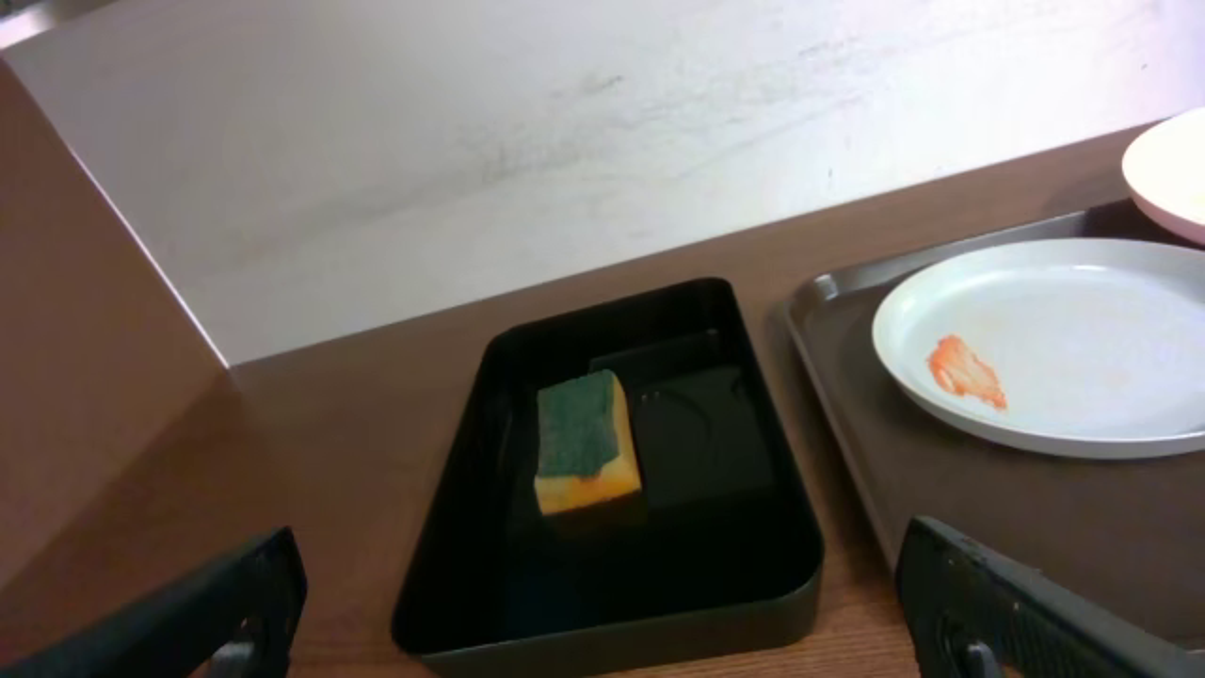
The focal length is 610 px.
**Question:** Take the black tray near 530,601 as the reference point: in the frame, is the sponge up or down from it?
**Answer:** up

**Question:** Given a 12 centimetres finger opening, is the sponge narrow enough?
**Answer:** yes

